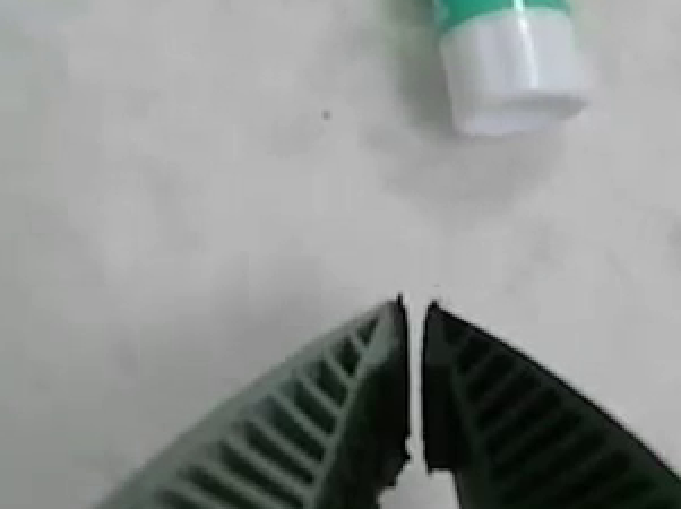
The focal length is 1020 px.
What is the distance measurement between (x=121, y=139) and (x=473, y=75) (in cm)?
6.2

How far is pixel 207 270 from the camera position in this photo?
0.564 ft

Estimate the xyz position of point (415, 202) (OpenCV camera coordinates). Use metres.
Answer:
(0.012, -0.008, 0.166)

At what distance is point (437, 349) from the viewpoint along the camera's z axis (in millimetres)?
126

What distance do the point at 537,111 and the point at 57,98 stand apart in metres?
0.08

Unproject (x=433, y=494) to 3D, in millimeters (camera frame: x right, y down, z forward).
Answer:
(15, 37, 163)

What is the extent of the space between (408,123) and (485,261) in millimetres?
26

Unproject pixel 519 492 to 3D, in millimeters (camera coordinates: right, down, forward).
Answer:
(18, 24, 103)

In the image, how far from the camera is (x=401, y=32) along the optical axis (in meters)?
0.17

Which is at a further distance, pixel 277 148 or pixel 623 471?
pixel 277 148

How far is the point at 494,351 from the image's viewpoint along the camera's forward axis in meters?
0.12

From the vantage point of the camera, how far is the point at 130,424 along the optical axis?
0.17 metres

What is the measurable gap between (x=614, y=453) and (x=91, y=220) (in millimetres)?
104

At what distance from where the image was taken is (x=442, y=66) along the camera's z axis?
0.17 meters

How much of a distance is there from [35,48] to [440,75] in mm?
71

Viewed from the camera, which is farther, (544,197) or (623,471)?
(544,197)

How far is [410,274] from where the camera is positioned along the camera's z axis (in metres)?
0.17

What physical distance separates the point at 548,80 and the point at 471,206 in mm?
24

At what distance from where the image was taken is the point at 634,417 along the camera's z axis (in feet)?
0.53

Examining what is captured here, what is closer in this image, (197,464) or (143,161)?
(197,464)

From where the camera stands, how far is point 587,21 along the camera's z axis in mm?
166
